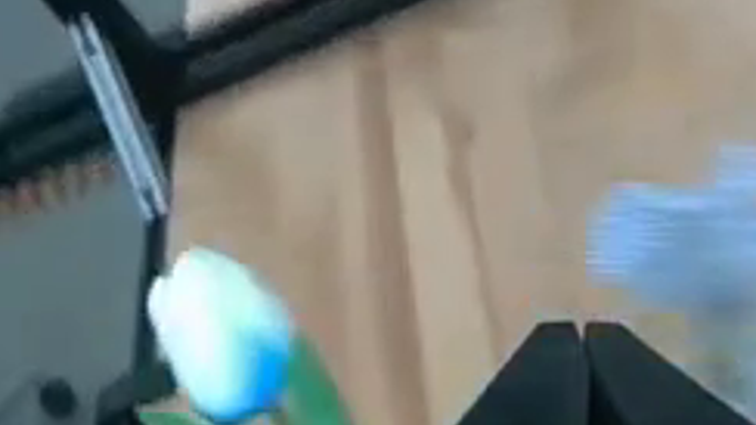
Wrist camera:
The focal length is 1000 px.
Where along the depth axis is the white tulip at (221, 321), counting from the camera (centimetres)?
About 24.7 centimetres.
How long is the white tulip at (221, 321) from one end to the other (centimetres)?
Looks like 4.7 centimetres.
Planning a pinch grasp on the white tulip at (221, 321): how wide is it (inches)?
Somewhere near 1.2 inches.
